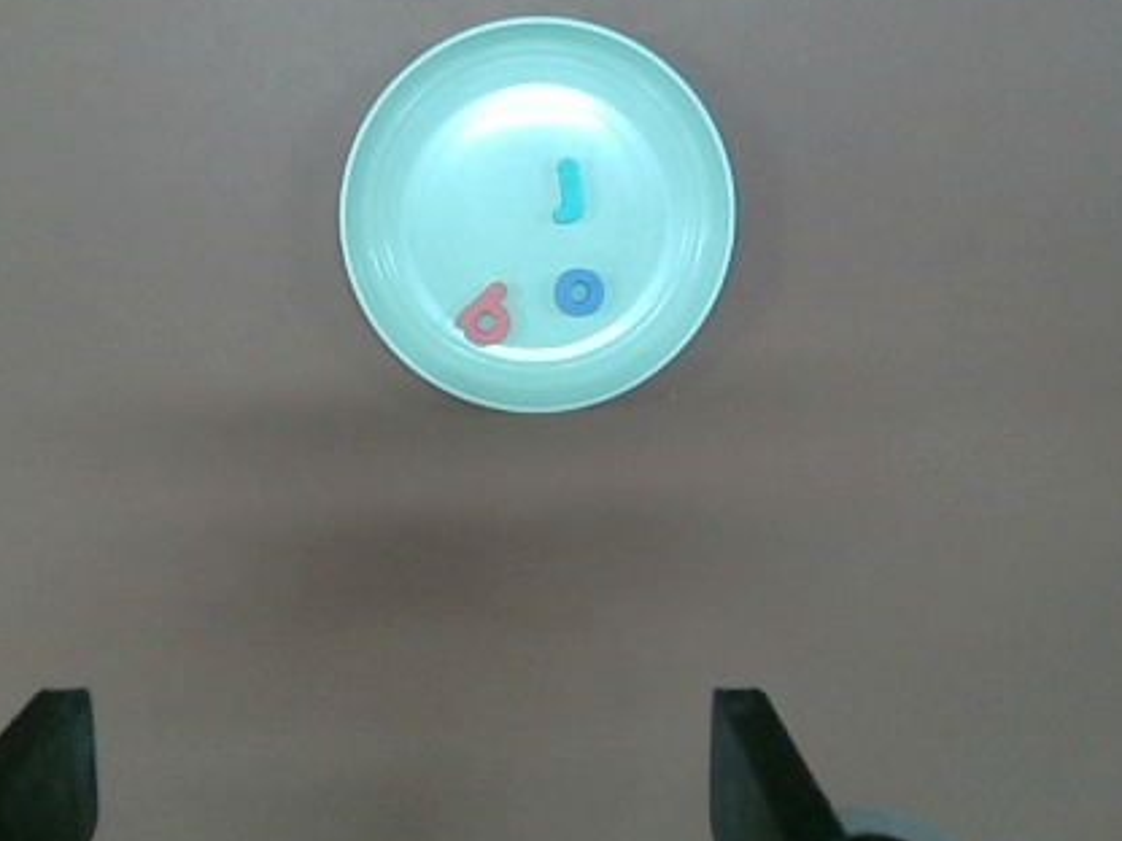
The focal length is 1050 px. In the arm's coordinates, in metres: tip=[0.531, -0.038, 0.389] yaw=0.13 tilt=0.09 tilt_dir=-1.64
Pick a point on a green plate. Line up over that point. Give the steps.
Green plate: at (538, 181)
Spot straight below the gripper: (465, 306)
Gap right in the picture ≈ 0.039 m
Gap up in the picture ≈ 0.064 m
Picture right, in the arm's axes = (cos(yaw), sin(yaw)) = (cos(0.13), sin(0.13)) = (0.992, 0.130)
Picture up, in the arm's axes = (-sin(yaw), cos(yaw)) = (-0.130, 0.992)
Move = gap right × picture right + gap up × picture up = 0.039 × (0.992, 0.130) + 0.064 × (-0.130, 0.992) = (0.030, 0.069) m
Goal = tip + move = (0.531, -0.038) + (0.030, 0.069) = (0.561, 0.031) m
Distance to move = √(0.030² + 0.069²) = 0.075 m
Already lined up (within 0.02 m)? 0.075 ≥ 0.02, so no
